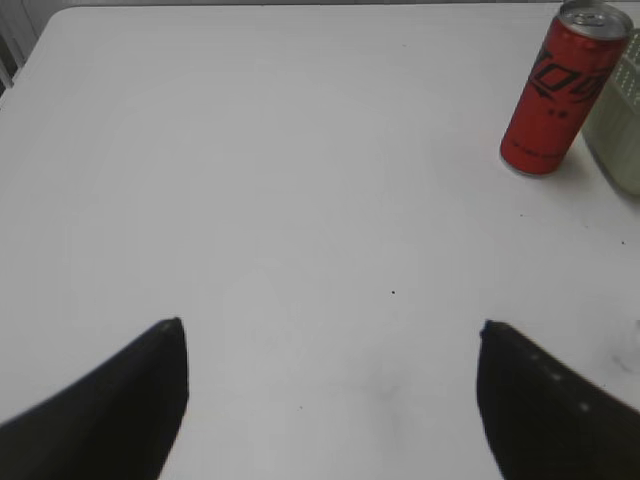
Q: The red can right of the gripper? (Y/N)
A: Y
